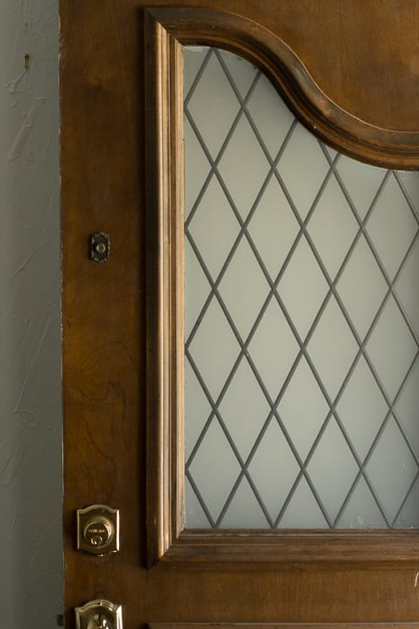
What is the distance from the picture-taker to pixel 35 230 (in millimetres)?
1456

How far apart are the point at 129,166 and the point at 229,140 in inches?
7.0

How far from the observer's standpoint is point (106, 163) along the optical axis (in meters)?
1.27

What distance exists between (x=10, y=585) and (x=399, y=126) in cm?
110

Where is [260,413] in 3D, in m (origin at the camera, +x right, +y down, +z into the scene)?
(0.09, 0.17, 1.35)

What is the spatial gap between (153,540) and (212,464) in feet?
0.51

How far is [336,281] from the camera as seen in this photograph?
1317 mm

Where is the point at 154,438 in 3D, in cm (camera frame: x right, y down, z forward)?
(-9, 21, 132)

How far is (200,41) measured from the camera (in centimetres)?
125

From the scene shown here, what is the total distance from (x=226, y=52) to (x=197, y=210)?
10.8 inches

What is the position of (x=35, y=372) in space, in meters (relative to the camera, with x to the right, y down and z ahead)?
(-0.33, 0.11, 1.48)

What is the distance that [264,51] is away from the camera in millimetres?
1241

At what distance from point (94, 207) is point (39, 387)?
0.40 metres

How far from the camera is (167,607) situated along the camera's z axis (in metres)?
1.35

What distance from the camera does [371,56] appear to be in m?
1.23

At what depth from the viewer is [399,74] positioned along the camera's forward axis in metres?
1.23

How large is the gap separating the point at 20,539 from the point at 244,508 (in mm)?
448

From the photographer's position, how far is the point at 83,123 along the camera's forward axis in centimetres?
127
